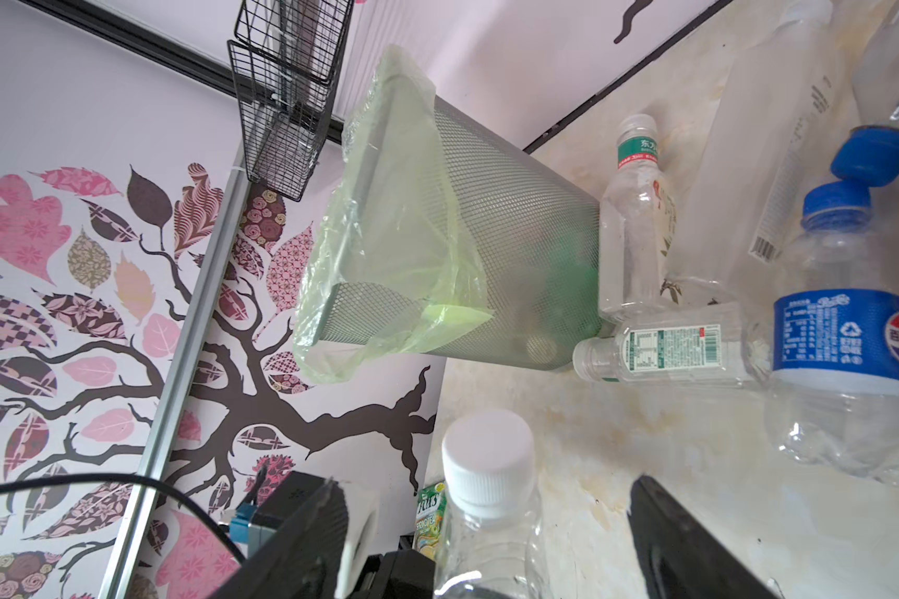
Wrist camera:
[INFO] L/R of the plastic bottle at (638, 205) w.r.t. gripper: Right
[INFO] required lateral move for the blue cap at (871, 159): Right
[INFO] forward TCP travel left to the blue cap at (871, 159): 149 millimeters
[INFO] wrist image vertical delta from the gripper's centerline to the blue cap at (871, 159): Up: 63 millimeters
[INFO] camera-to-plastic bottle at (638, 205) distance: 327 millimeters
